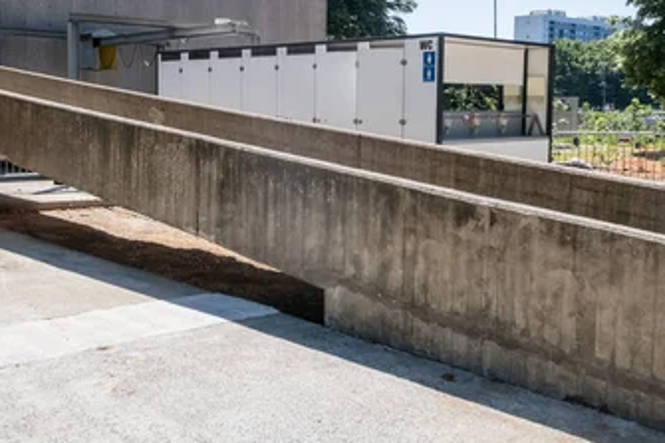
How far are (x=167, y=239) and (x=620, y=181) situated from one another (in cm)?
608

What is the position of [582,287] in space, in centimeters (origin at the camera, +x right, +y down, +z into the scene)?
(156, 40, 514)

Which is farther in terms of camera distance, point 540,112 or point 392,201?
point 540,112

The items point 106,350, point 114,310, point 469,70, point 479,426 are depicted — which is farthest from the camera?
point 469,70

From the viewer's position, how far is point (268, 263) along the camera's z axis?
707 centimetres

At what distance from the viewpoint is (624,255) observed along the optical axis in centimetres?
497

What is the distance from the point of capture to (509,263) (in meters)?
5.49

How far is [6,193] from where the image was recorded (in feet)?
48.3

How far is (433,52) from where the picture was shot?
1308 centimetres

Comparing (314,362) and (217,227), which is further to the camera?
(217,227)

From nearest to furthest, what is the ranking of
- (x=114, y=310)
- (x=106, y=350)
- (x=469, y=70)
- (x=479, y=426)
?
(x=479, y=426)
(x=106, y=350)
(x=114, y=310)
(x=469, y=70)

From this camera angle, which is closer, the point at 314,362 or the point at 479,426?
the point at 479,426

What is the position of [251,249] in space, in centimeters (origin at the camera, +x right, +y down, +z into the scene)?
(-74, 25, 725)

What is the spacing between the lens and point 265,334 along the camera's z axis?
21.1ft

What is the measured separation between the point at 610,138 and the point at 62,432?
2296 centimetres

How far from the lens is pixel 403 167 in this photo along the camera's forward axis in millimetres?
9792

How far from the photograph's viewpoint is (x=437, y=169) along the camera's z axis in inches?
367

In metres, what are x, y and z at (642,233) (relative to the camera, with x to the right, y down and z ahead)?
(1.87, 0.07, 4.98)

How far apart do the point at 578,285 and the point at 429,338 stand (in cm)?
128

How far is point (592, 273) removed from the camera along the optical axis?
16.7 ft

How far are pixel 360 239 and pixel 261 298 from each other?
1858mm

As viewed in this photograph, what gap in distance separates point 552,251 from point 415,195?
1.16 metres

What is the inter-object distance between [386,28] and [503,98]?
906 inches
